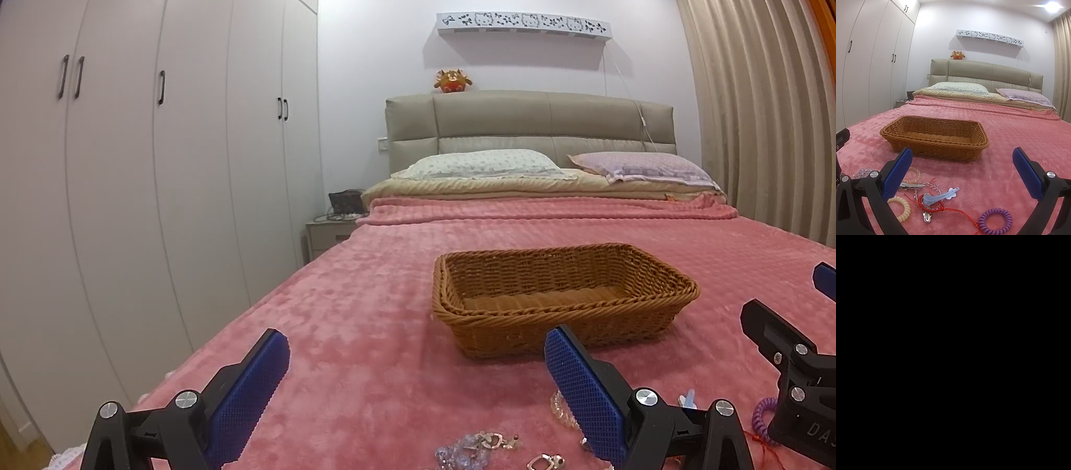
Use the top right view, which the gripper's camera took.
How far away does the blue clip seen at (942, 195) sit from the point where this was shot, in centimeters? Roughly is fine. 18
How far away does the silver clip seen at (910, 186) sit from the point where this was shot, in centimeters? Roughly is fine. 19
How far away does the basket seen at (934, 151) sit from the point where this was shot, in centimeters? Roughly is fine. 29
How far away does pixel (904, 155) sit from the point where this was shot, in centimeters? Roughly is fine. 10
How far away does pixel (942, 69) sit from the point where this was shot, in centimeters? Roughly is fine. 178
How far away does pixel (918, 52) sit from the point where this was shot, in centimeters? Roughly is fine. 194
